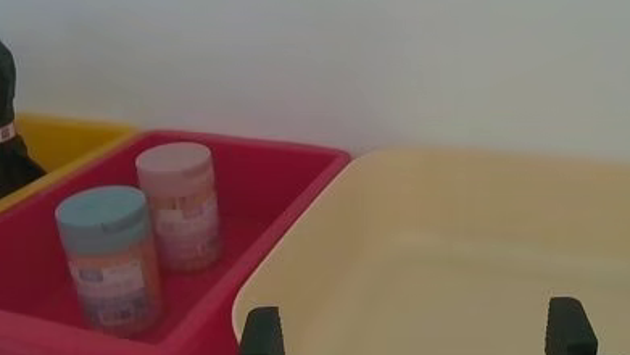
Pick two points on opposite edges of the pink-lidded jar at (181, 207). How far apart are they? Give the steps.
Real size ≈ 9.0 cm
Edges: (171, 143), (192, 271)
Size in the image = √((192 − 171)² + (271 − 143)²) = 130 px
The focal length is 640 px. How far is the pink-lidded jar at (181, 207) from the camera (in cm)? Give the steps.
Distance from the camera = focal length × real size / size in the image = 640 × 9.0 / 130 = 44.3 cm
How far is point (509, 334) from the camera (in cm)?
38.7
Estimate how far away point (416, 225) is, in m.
0.477
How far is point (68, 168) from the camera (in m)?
0.446
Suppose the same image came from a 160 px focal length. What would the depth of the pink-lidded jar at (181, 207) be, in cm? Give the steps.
Distance from the camera = focal length × real size / size in the image = 160 × 9.0 / 130 = 11.1 cm
